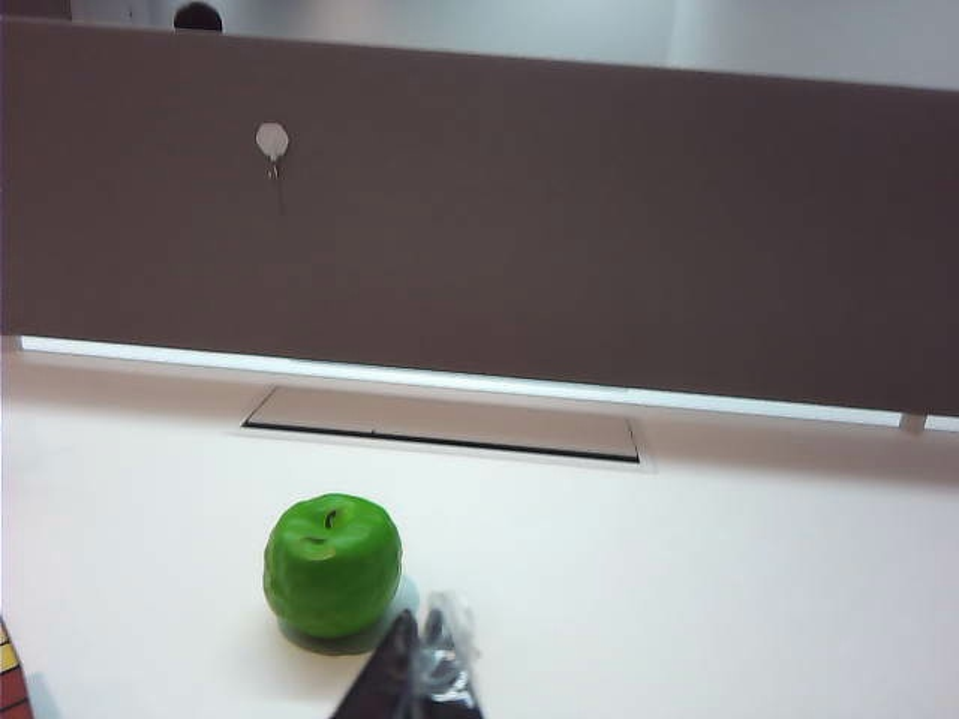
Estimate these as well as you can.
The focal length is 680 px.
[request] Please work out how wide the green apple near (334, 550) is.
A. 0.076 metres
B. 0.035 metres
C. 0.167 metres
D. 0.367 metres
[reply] A. 0.076 metres
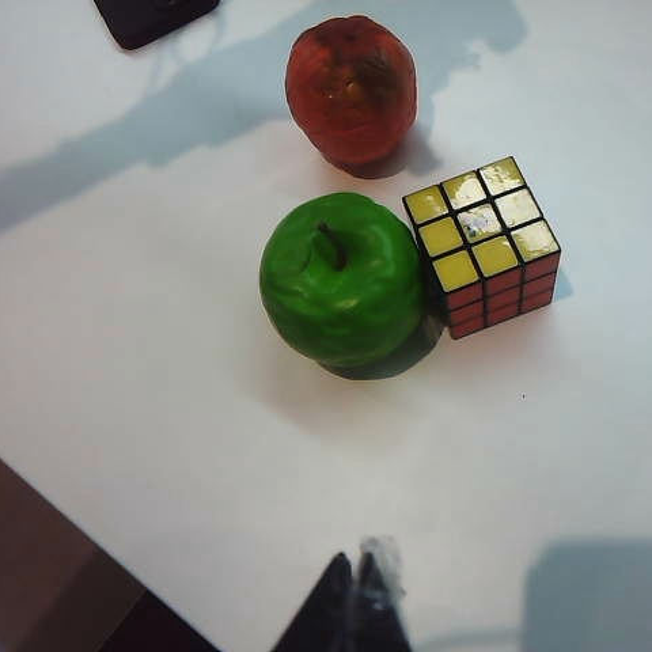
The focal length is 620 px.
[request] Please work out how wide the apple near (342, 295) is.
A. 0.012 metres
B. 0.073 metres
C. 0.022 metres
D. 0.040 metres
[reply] B. 0.073 metres
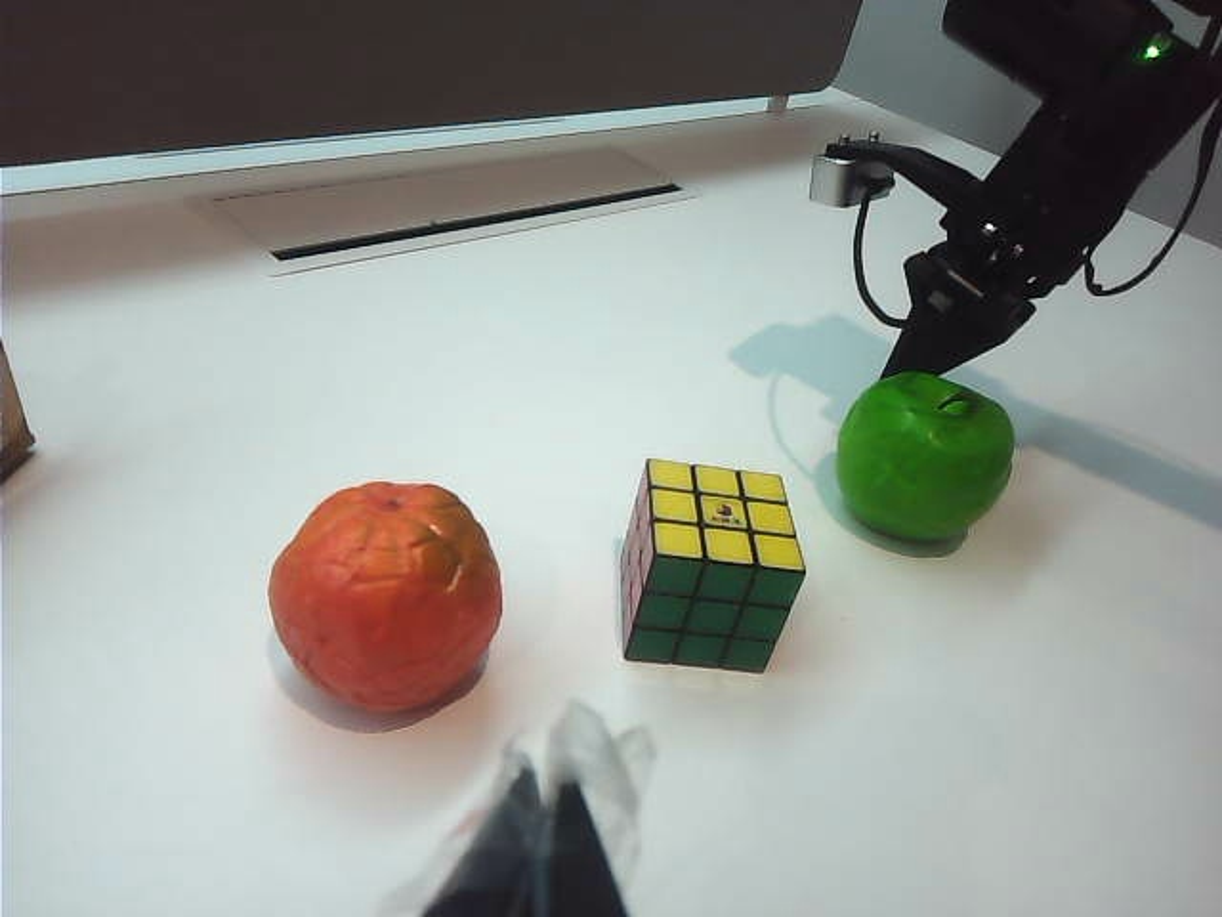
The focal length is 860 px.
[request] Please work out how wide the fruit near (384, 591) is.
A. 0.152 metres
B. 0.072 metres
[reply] B. 0.072 metres
